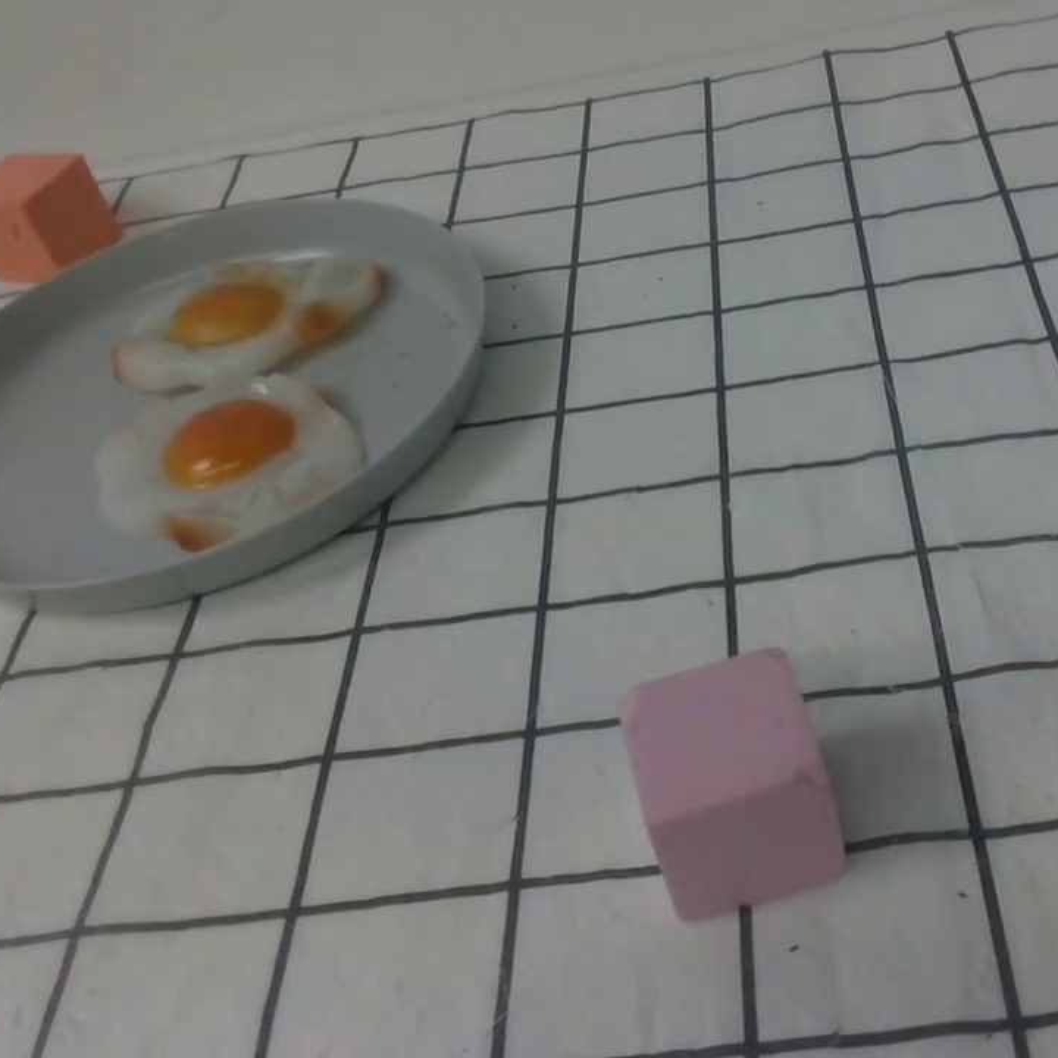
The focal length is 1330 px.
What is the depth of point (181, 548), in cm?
36.7
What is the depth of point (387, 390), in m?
0.404
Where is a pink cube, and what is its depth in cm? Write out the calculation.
Position in the image: (716, 722)
Edges: (697, 669), (766, 900)
Size in the image = √((766 - 697)² + (900 - 669)²) = 241 px
Real size ≈ 4.7 cm
Depth = focal length · real size / size in the image = 1330 · 4.7 / 241 = 25.9 cm
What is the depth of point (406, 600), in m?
0.342
